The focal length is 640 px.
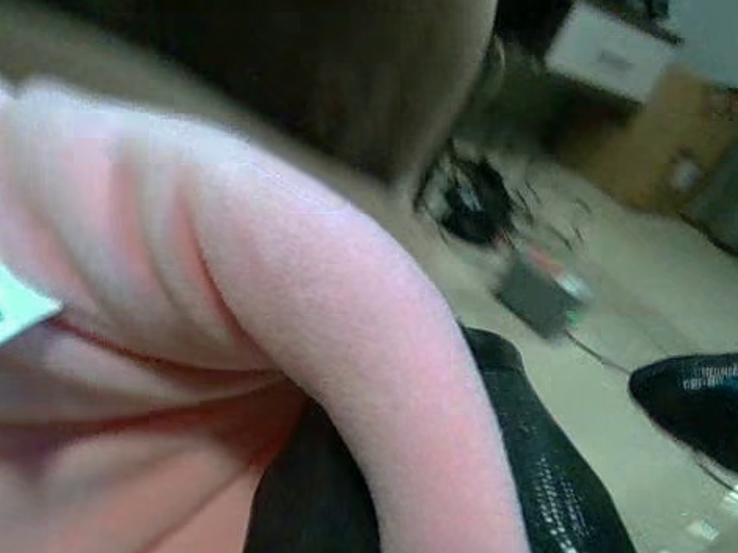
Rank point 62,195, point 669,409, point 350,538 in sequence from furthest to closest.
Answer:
point 669,409
point 62,195
point 350,538

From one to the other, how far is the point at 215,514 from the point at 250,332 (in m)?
0.037

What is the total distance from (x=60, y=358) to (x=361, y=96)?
0.472 m

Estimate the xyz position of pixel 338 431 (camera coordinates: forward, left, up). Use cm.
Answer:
(6.3, 0.3, -1.5)

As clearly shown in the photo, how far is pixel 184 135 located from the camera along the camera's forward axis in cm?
7.8

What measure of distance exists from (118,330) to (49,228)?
0.052 feet

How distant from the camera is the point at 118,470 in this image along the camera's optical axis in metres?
0.096

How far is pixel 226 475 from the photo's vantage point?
0.309 ft

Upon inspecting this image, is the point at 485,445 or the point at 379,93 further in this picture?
the point at 379,93

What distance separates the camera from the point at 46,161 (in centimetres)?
8.3

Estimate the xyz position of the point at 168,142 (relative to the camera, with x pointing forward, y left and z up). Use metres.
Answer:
(0.077, 0.024, 0.016)

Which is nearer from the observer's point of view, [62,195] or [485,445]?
[485,445]

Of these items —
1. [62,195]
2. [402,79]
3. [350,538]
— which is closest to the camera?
[350,538]

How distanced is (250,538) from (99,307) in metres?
0.036

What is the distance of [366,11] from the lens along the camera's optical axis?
50.7 centimetres

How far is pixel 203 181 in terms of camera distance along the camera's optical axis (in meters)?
0.071

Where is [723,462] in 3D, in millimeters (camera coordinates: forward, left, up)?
(168, -94, -49)

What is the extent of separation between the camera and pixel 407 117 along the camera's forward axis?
542mm

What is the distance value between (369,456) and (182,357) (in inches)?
1.27

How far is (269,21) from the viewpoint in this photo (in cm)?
53.6

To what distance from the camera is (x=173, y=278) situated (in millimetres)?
74

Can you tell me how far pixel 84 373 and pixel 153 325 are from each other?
1.4 centimetres

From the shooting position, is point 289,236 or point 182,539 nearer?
point 289,236
